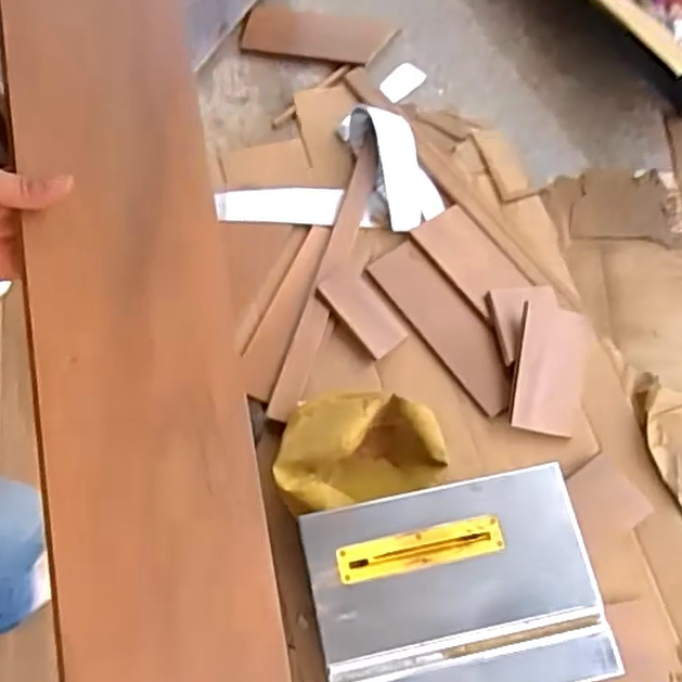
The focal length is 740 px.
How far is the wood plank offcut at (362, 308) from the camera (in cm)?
146.4
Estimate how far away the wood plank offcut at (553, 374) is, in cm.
139.4
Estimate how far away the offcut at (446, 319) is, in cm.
145.1
